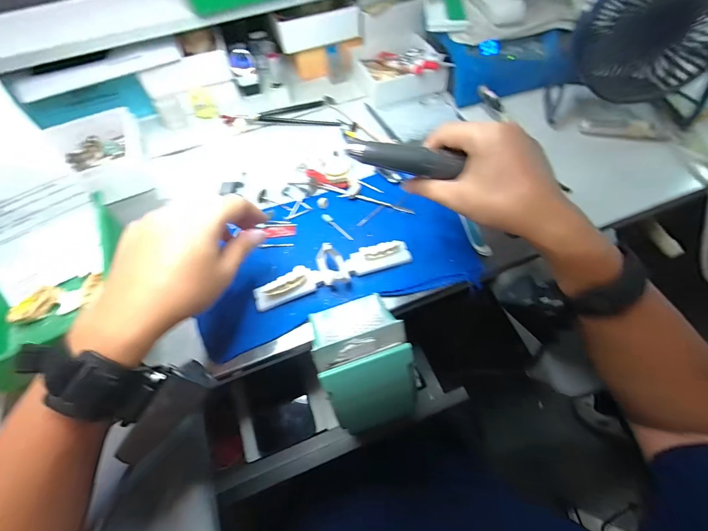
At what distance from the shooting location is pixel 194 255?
0.759 ft

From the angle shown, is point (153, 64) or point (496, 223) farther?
point (153, 64)

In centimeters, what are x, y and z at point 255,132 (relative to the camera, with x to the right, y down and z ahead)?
(-15.6, -21.0, 50.1)

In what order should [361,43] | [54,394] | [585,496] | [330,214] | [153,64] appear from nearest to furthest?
[54,394], [330,214], [153,64], [361,43], [585,496]

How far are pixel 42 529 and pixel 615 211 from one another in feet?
1.941

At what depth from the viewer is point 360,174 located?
42.3cm

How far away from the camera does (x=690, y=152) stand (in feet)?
1.329

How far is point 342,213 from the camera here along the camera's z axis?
15.62 inches

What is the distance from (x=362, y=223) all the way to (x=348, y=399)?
206 mm

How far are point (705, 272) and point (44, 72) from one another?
90.8 cm

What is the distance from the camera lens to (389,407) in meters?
0.277

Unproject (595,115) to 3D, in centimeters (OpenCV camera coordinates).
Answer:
(35.2, -21.8, 46.2)

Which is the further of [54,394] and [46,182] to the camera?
[46,182]

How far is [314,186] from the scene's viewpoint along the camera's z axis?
0.414 metres

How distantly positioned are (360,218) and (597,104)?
406mm

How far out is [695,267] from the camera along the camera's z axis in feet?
1.348

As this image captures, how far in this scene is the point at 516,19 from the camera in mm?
460

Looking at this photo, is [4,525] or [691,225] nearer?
[4,525]

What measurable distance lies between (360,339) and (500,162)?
17.4 centimetres

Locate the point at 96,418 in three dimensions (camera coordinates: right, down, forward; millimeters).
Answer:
(-162, 97, 200)

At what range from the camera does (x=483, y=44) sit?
1.508 ft

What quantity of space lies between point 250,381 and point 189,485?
13.8 centimetres

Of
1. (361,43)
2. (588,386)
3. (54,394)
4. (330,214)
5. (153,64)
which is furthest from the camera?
(361,43)
